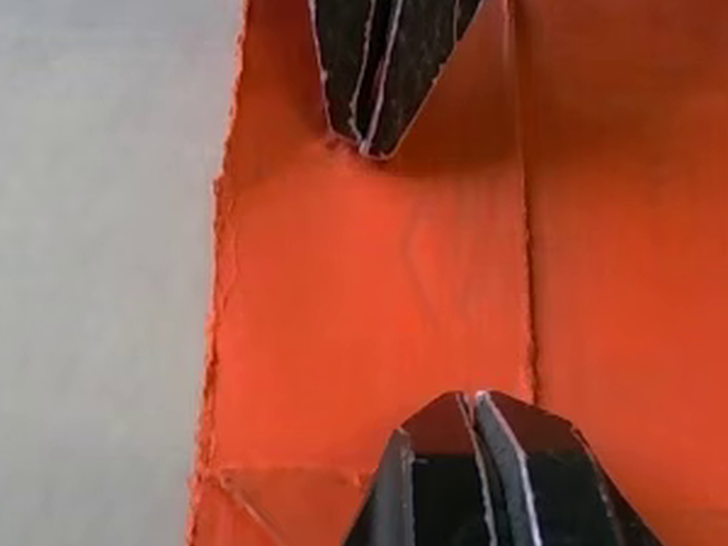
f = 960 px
Estimate how far from the lens the spot at pixel x=367, y=59 is. Answer in centimetres. 11.1 cm
Quick one: depth of the spot at pixel x=81, y=411 in centimetres? 10.6 cm
What's the camera depth reading for the spot at pixel x=239, y=503 in centimetres? 9.8 cm
